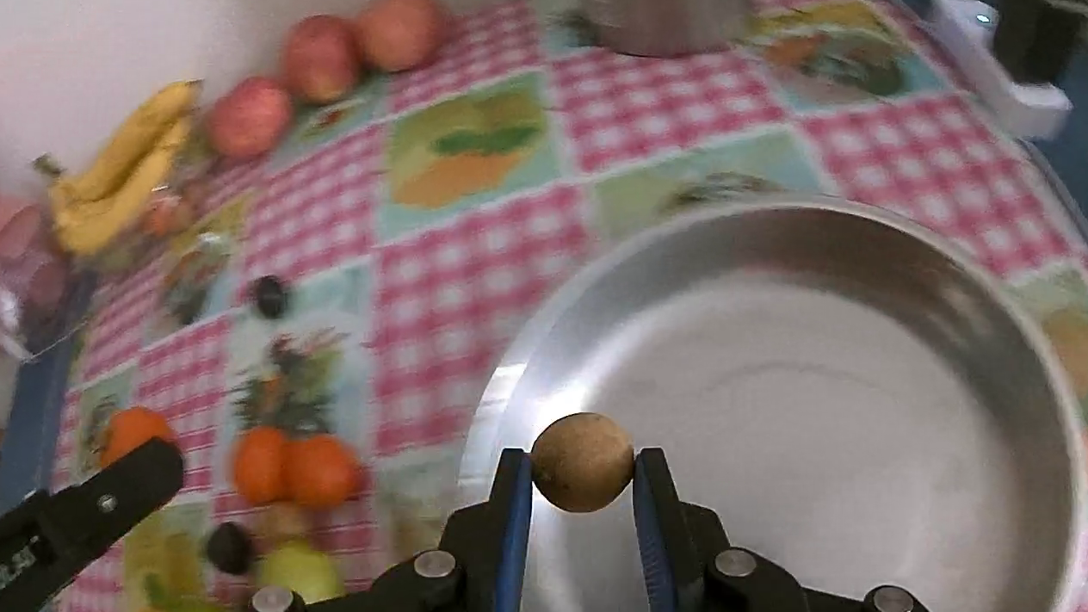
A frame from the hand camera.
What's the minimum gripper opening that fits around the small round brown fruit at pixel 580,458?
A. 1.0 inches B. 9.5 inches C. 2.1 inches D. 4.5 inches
A.
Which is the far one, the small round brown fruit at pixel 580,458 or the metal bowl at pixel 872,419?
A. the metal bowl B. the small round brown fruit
A.
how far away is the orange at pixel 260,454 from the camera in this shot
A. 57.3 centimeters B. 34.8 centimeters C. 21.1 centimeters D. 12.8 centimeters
C.
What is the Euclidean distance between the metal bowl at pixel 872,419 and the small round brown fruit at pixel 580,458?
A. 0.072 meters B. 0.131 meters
B.
